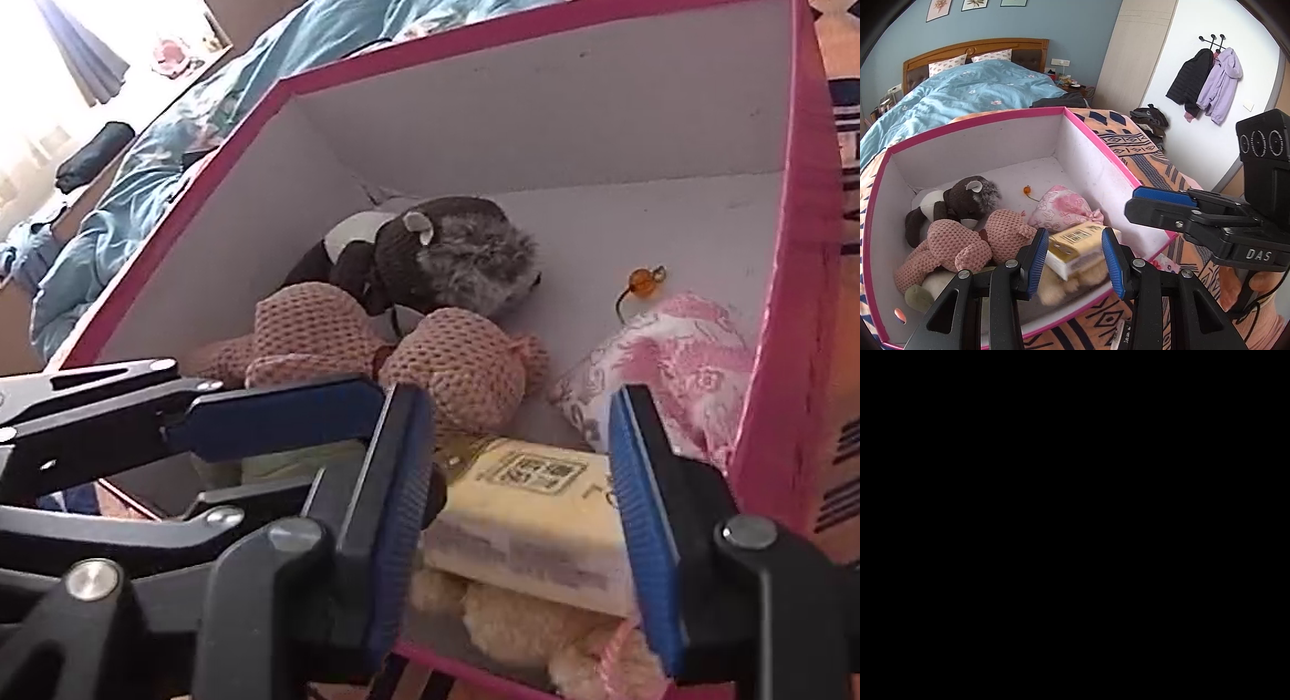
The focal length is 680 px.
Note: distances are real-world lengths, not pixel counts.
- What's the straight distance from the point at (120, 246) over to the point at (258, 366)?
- 0.854 metres.
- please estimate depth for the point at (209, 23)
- 2.205 metres.
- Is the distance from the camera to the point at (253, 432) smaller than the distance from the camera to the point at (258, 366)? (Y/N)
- Y.
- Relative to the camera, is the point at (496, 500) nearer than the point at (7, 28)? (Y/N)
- Y.
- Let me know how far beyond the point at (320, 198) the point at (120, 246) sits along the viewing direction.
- 0.598 metres.
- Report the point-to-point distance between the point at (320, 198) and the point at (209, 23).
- 2.260 metres.
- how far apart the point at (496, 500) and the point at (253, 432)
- 0.065 metres.
